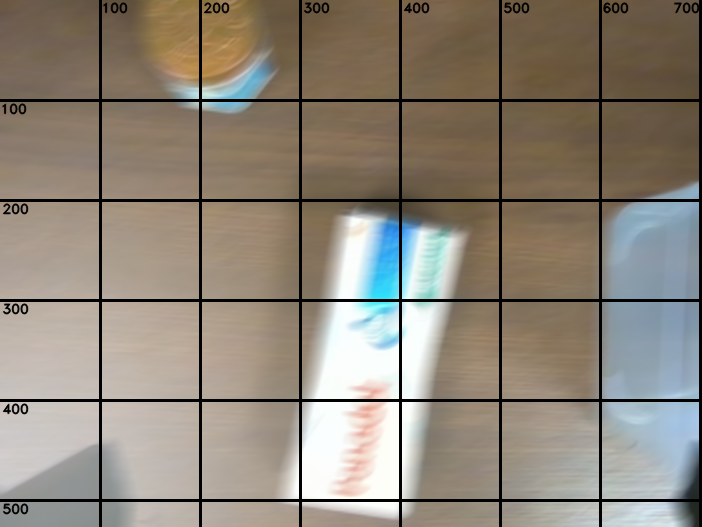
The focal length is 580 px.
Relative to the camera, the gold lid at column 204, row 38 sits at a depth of 214 mm.
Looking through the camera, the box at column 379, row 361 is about 234 mm away.
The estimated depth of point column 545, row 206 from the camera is 270 mm.
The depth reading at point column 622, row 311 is 256 mm.
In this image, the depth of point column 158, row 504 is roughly 261 mm.
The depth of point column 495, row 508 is 267 mm.
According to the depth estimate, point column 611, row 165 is 271 mm from the camera.
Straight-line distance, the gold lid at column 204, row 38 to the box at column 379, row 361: 138 mm.
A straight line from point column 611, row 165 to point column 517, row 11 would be 87 mm long.
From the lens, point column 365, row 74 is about 267 mm away.
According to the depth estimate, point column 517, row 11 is 270 mm from the camera.
